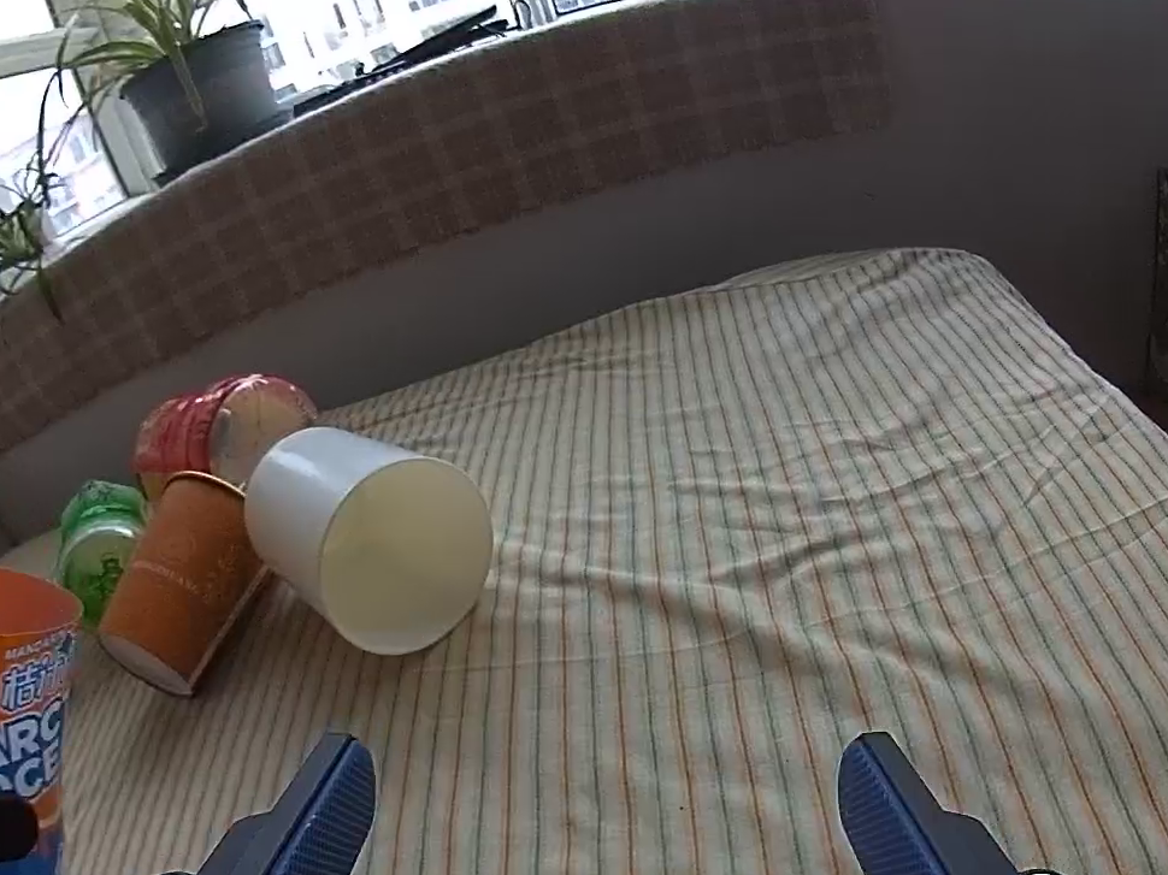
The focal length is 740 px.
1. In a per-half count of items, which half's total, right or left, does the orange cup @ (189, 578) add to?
left
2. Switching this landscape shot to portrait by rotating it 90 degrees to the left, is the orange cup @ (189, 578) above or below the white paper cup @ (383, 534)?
below
